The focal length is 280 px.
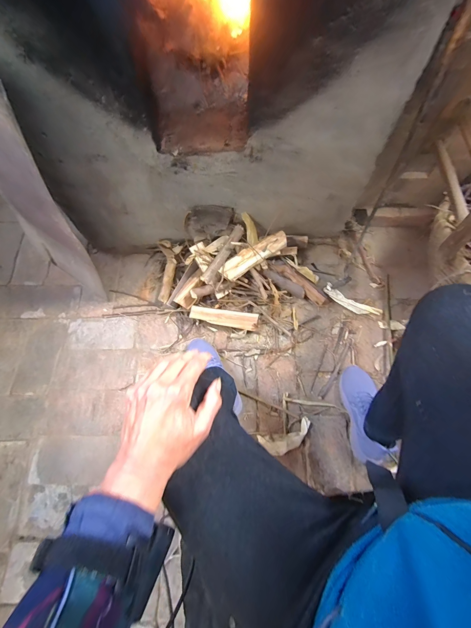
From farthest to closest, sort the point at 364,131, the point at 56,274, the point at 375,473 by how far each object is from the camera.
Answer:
the point at 56,274 → the point at 364,131 → the point at 375,473

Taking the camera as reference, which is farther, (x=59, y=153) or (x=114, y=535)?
(x=59, y=153)

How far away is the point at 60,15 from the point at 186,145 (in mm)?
281

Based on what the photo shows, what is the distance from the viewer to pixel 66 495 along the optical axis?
0.688 meters

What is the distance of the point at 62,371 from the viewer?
0.811 m

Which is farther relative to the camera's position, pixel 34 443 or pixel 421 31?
pixel 34 443

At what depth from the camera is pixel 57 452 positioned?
727mm

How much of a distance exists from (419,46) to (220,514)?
30.19 inches

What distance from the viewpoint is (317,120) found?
576mm

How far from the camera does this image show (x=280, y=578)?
0.284 meters

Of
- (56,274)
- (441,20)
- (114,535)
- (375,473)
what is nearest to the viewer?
(114,535)

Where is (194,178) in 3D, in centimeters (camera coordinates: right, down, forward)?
(-10.5, -34.9, 71.7)

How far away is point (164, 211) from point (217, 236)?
16.9cm

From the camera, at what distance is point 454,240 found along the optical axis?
634mm

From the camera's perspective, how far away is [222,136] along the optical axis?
646 millimetres

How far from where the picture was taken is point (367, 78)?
0.515 metres

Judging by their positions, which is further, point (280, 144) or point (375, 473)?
point (280, 144)

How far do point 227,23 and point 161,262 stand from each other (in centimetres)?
65.2

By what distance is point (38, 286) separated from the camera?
92.6 cm

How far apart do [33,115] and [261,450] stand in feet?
2.485

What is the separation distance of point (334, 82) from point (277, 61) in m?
0.115

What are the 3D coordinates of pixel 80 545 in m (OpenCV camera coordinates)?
(-0.113, 0.168, 0.202)

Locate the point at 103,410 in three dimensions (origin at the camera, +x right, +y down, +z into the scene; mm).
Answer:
(-359, 262, 757)
